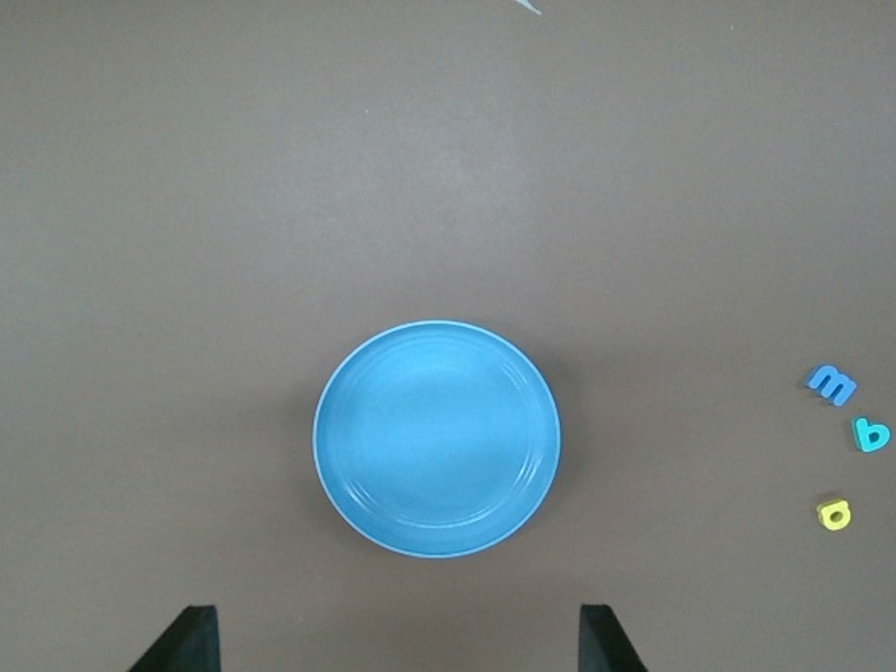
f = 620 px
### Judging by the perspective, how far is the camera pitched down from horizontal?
84 deg.

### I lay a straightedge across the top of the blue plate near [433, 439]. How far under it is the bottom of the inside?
0.017 m.

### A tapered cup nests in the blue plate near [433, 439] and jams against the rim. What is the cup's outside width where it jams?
0.186 m.

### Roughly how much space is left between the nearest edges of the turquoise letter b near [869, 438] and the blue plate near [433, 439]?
0.253 m.

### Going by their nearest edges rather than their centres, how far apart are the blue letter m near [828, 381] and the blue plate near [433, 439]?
0.211 m.

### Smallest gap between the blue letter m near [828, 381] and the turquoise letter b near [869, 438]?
0.021 m.

